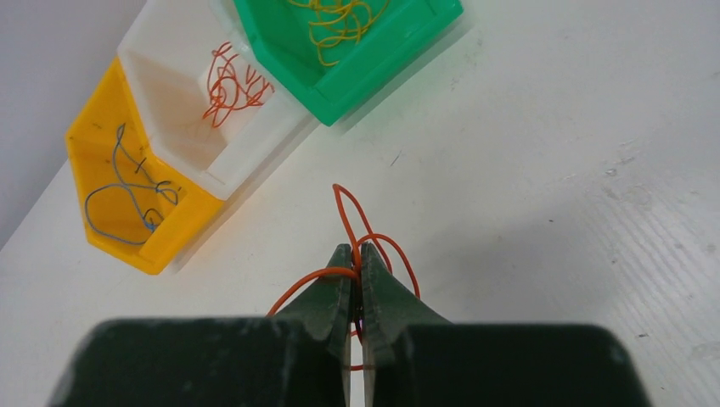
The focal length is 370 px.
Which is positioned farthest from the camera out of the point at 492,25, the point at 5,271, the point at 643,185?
the point at 5,271

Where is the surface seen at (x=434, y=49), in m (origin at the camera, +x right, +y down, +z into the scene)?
(0.054, -0.114, 0.265)

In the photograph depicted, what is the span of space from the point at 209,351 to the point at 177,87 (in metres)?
0.398

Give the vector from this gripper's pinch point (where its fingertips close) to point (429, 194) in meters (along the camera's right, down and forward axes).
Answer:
(0.049, -0.026, 0.105)

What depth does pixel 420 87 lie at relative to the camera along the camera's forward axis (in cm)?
26.8

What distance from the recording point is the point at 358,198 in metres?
0.284

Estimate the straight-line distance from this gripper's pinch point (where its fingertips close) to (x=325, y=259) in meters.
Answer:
0.148

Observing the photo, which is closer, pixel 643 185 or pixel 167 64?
pixel 643 185

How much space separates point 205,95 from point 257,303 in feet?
0.755

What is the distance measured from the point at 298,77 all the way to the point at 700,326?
267 millimetres

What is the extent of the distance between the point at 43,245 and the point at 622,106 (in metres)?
0.763

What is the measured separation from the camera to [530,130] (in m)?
0.225

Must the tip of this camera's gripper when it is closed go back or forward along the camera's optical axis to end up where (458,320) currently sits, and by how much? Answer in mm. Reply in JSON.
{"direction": "forward", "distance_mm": 84}

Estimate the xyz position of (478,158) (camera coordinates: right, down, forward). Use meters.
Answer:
(0.077, -0.032, 0.240)

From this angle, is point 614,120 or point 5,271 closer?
point 614,120

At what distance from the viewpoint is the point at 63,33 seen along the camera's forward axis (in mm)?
451

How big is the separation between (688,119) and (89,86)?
25.79 inches

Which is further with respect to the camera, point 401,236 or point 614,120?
point 401,236

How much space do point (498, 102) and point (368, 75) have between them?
0.288ft

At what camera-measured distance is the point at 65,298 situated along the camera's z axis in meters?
0.518

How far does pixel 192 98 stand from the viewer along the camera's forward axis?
372 mm

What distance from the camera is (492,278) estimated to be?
22.6 centimetres

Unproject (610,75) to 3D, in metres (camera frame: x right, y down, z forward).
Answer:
(0.142, -0.075, 0.206)

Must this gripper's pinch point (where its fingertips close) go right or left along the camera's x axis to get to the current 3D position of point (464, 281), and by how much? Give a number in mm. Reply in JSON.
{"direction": "right", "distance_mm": 68}

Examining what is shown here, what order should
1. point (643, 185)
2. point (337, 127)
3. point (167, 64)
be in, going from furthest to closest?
point (167, 64) → point (337, 127) → point (643, 185)

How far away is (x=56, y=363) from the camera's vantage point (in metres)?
0.507

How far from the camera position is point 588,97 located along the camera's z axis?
211mm
